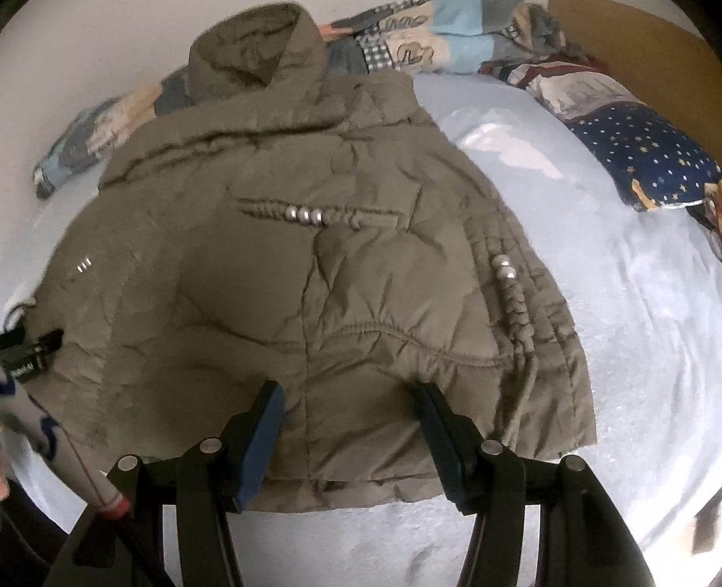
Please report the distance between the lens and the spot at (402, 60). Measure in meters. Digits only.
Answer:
0.506
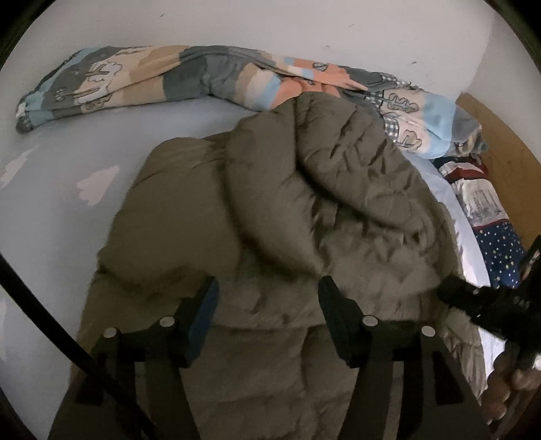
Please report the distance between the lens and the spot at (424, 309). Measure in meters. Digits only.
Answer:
0.162
